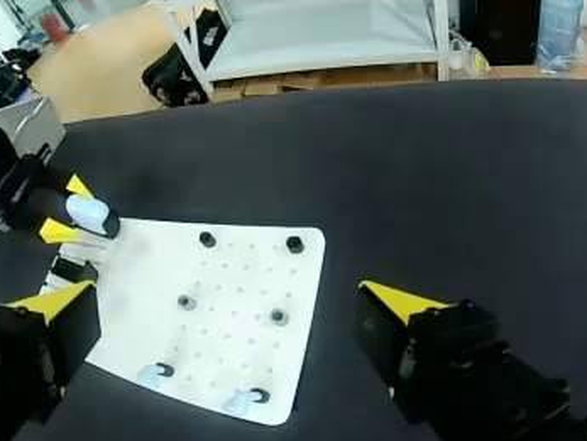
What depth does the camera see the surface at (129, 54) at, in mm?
2334 millimetres

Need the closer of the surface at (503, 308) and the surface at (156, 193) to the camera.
The surface at (503, 308)

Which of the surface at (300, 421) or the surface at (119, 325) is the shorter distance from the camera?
The surface at (300, 421)

